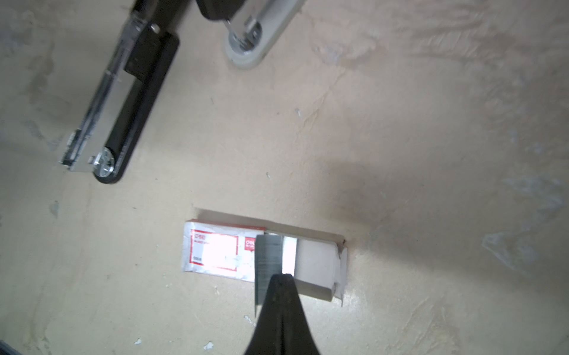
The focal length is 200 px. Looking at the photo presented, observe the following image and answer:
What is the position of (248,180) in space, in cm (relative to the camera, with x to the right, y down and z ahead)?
(-2.8, 0.4, 17.0)

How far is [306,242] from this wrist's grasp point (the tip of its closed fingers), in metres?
0.066

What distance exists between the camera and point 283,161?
0.162 meters

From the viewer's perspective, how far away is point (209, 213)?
17.9 centimetres

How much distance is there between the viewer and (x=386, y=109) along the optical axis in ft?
0.473

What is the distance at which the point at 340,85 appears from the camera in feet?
0.499

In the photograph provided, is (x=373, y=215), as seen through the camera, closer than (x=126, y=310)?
Yes

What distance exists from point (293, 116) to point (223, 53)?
8.4 cm

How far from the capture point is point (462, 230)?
13.3 cm

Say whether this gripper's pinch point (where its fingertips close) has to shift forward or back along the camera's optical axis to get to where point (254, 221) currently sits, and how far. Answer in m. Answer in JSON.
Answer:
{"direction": "forward", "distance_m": 0.074}

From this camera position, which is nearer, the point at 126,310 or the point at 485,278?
the point at 485,278

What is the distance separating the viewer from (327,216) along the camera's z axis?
0.504 ft

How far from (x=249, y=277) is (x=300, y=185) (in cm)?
7.9

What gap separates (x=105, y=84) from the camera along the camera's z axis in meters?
0.168

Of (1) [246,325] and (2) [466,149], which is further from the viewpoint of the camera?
(1) [246,325]

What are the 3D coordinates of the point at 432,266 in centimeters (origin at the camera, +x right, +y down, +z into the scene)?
(10.4, 5.9, 13.7)

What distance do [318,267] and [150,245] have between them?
0.161 meters

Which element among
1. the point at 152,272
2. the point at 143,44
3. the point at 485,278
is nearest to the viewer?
the point at 485,278

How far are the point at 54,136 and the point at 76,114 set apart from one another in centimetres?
4.1

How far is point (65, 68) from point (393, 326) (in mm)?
395

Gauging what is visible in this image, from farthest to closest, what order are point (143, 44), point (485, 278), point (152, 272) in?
point (152, 272) → point (143, 44) → point (485, 278)

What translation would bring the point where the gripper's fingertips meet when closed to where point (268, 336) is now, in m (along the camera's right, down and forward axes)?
(-0.003, -0.004, -0.034)

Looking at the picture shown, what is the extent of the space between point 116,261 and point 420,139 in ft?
0.963

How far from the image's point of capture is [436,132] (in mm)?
137

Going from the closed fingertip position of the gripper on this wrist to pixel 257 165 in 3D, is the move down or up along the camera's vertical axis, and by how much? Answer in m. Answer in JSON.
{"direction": "up", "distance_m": 0.058}

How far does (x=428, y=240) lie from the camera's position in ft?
0.452

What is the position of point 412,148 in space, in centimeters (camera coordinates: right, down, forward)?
(9.2, -1.7, 14.0)
